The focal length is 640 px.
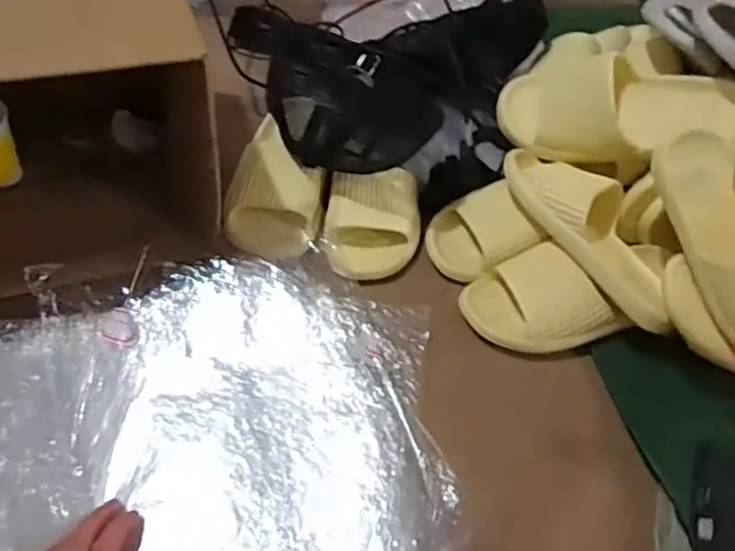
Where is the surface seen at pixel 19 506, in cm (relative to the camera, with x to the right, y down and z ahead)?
(-26.9, 18.0, 49.3)

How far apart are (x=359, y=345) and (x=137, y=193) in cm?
31.5

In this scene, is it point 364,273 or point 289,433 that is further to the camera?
point 364,273

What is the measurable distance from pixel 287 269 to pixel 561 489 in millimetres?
349

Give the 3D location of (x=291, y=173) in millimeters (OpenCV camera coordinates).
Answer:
(-83, -110, 701)

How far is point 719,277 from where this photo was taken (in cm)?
59.4

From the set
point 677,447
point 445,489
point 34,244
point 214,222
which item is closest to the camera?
point 445,489

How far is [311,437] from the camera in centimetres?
56.3

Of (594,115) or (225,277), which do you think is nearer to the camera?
(225,277)

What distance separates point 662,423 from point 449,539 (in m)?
0.252

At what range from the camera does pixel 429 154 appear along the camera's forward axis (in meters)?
0.797

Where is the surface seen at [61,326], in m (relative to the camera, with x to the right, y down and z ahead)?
(-0.279, 0.047, 0.584)

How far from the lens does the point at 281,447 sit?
55.6cm

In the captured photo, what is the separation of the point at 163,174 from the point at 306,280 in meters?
0.205

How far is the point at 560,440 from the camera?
63.6 cm

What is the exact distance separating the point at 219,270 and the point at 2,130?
0.930ft

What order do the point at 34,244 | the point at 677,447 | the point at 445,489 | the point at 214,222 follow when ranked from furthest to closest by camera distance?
the point at 34,244
the point at 214,222
the point at 677,447
the point at 445,489

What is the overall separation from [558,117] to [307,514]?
51.8 centimetres

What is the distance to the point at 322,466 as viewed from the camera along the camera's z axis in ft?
1.790

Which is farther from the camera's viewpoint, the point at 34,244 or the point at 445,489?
the point at 34,244

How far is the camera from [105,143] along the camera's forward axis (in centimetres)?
77.4

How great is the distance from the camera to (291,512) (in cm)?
52.2

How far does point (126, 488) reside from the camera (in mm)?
526
